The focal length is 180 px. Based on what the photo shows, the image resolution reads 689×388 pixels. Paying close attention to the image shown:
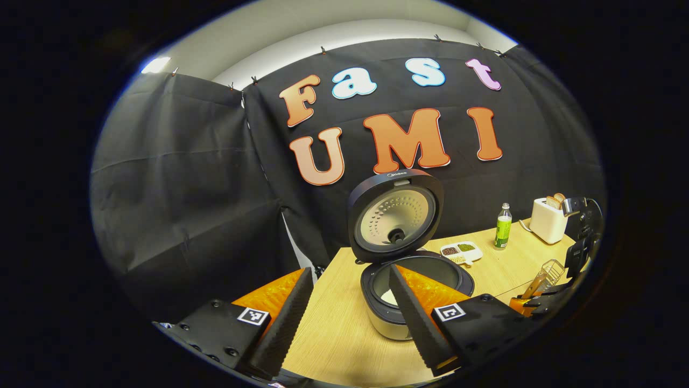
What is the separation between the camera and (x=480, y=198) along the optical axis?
2.093ft

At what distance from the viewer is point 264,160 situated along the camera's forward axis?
3.295ft

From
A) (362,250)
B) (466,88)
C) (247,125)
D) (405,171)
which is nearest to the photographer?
(405,171)

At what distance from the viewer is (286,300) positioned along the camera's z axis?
0.082m

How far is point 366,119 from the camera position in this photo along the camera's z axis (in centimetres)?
74.0

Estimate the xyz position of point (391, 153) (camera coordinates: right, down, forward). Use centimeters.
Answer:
(21.2, -22.0, 74.6)

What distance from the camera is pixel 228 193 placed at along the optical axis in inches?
29.04

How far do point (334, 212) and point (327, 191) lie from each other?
0.472 ft

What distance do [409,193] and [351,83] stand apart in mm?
778

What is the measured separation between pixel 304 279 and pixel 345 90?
0.939 metres

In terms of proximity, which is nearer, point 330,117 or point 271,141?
point 330,117

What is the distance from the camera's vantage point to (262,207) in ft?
3.068

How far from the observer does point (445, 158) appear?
658 mm

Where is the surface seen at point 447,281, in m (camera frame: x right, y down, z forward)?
(0.232, 0.218, 0.296)

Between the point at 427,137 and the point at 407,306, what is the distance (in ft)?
2.517

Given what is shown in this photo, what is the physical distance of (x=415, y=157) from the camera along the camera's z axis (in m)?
0.711

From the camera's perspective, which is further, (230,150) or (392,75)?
(230,150)

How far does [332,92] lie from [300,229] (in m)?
0.979

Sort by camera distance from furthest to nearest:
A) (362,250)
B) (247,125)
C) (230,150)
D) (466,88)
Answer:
(247,125), (230,150), (466,88), (362,250)

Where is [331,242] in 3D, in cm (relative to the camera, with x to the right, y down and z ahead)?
(-8.7, 34.1, 107.3)

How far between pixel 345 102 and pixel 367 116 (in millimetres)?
158

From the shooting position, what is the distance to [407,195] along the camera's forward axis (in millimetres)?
336

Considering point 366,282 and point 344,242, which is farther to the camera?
point 344,242
